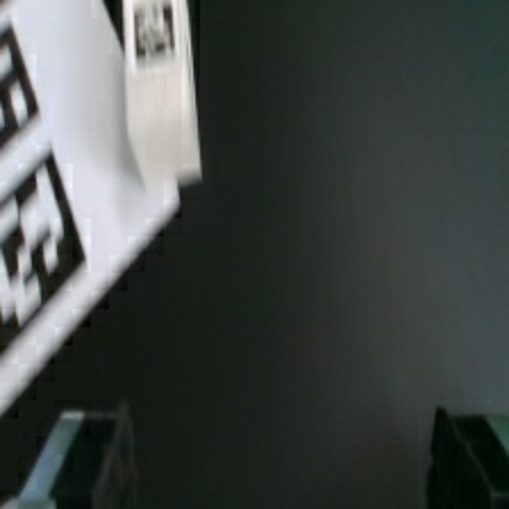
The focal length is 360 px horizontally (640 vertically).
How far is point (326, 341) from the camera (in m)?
0.177
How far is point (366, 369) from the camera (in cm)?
17.4
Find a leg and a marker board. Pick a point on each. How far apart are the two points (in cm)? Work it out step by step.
Leg: at (160, 92), depth ≈ 17.6 cm
Marker board: at (46, 217), depth ≈ 19.4 cm
Offset in the image plane ≈ 7.4 cm
Depth offset = 19.4 − 17.6 = 1.8 cm
Straight-line distance = √(offset in the image plane² + depth offset²) = √(7.4² + 1.8²) = 7.6 cm
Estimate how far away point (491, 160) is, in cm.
20.1
